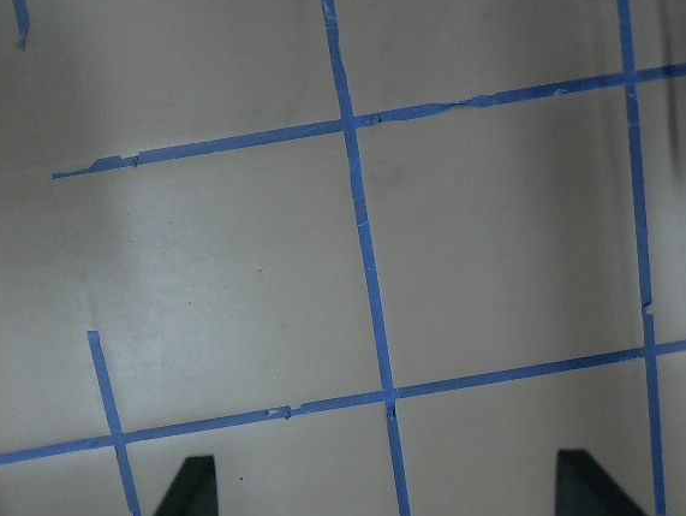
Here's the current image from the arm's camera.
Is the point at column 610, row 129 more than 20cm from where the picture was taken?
Yes
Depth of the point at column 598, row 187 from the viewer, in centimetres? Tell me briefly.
The estimated depth of the point at column 598, row 187 from the camera is 47.5cm.
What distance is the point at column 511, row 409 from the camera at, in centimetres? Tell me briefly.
The camera sees the point at column 511, row 409 at a depth of 50.3cm.
